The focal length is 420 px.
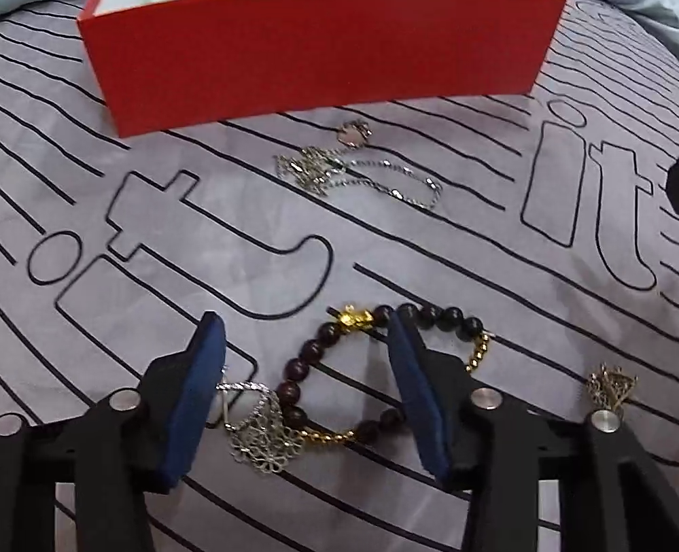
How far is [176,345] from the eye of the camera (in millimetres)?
131

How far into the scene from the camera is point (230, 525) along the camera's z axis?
108mm

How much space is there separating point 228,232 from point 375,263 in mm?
56

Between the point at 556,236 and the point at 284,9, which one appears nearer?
the point at 284,9

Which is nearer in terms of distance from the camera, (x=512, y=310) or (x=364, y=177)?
(x=512, y=310)

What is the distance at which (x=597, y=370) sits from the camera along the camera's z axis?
13.9 cm

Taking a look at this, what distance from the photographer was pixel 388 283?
14.8cm

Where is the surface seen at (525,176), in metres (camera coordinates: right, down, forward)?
(0.087, -0.043, 0.177)

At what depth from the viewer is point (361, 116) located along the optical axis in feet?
0.608

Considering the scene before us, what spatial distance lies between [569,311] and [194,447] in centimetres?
14.1

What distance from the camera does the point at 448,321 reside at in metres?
0.142

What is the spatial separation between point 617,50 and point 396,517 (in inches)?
14.20

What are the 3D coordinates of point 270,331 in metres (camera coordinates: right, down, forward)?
(-0.023, 0.019, 0.138)

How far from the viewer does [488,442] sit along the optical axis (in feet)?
0.236

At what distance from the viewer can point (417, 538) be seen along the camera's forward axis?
11.1 centimetres

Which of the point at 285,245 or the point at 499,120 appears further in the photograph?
the point at 499,120

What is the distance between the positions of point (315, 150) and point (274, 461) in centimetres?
12.4

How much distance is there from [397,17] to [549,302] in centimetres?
13.2

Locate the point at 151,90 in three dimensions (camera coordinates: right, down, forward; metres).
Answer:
(-0.080, -0.078, 0.152)

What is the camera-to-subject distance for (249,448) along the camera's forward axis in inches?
4.71

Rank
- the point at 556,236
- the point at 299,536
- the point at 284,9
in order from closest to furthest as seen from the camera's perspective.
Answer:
the point at 299,536 < the point at 284,9 < the point at 556,236

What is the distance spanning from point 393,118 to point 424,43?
0.039 meters

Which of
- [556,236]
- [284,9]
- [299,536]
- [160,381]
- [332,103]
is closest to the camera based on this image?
[160,381]
